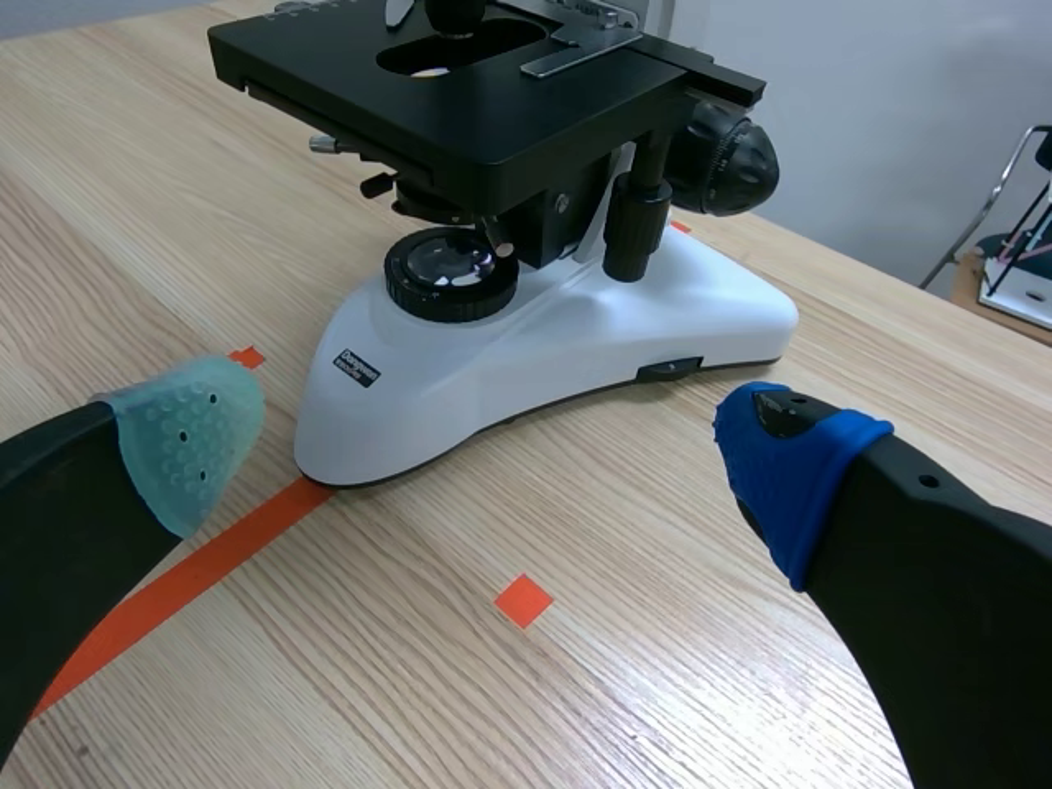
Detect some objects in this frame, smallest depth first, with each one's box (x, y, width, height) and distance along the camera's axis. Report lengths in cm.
white and black microscope: [209, 0, 588, 487], 19.5 cm
orange tape strip: [33, 478, 301, 239], 27.6 cm
orange tape square: [495, 574, 59, 54], 28.7 cm
orange tape square: [228, 345, 37, 25], 37.3 cm

